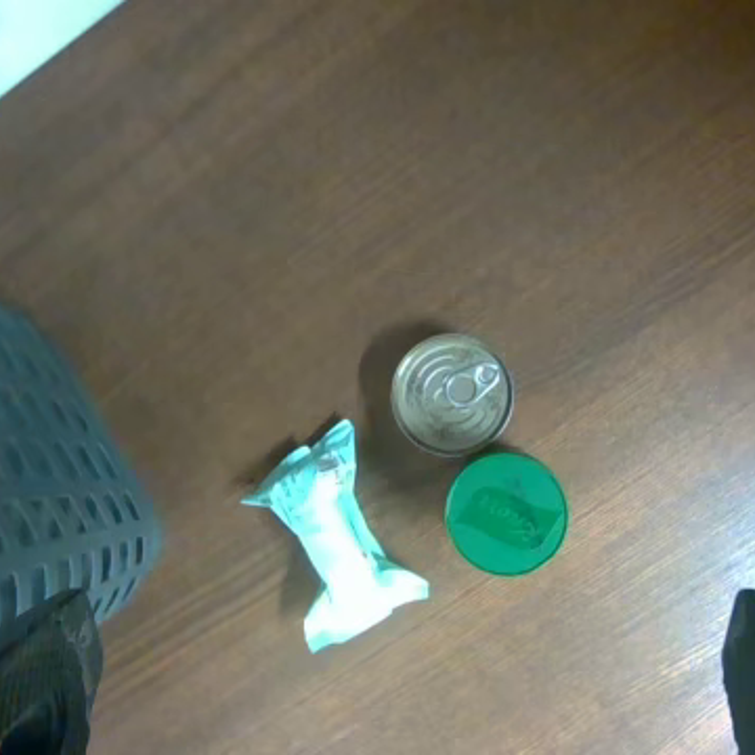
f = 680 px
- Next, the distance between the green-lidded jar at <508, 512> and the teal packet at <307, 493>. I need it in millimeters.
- 130 millimeters
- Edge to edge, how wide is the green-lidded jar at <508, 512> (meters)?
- 0.064 meters
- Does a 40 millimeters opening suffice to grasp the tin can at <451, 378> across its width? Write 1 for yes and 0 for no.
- 0
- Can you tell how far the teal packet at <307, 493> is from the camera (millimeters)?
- 421 millimeters
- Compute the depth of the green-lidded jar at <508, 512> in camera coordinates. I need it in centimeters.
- 36.4 centimeters
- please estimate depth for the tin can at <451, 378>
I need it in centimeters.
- 42.6 centimeters
